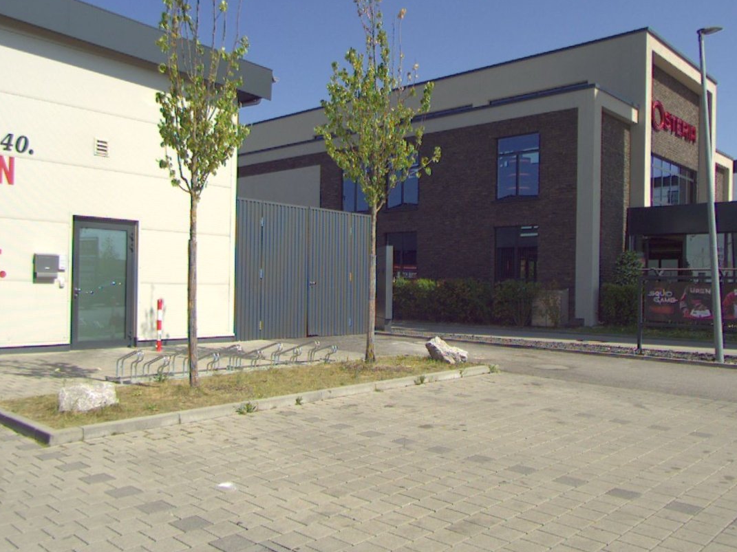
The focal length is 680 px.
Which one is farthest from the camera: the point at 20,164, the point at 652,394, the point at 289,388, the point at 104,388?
the point at 20,164

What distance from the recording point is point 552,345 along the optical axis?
14321mm

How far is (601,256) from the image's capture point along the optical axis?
874 inches

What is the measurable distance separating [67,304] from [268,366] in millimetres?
4630

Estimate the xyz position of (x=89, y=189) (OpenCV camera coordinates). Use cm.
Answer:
(-508, -151, 1205)

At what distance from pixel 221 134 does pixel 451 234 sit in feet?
55.4

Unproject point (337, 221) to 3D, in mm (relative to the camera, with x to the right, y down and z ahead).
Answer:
(-798, -1322, 17089)

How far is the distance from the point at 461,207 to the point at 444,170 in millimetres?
1483

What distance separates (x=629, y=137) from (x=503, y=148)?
14.6 ft

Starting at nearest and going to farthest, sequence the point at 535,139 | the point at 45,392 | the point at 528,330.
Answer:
the point at 45,392
the point at 528,330
the point at 535,139

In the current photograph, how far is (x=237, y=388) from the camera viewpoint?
25.6 feet

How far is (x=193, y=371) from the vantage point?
899cm

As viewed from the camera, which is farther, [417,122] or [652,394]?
[417,122]

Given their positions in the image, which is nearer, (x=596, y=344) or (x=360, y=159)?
(x=360, y=159)

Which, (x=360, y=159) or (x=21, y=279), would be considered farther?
(x=21, y=279)

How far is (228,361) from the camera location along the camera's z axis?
9.74m

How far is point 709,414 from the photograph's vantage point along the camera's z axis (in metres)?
7.66

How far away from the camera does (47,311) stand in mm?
11495

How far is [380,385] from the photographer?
343 inches

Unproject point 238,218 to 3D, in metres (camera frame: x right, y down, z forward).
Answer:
(-2.86, -1.22, 14.69)

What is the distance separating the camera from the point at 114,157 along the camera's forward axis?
40.8ft

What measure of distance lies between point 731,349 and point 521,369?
5.70m

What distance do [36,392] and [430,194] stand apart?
1875 cm
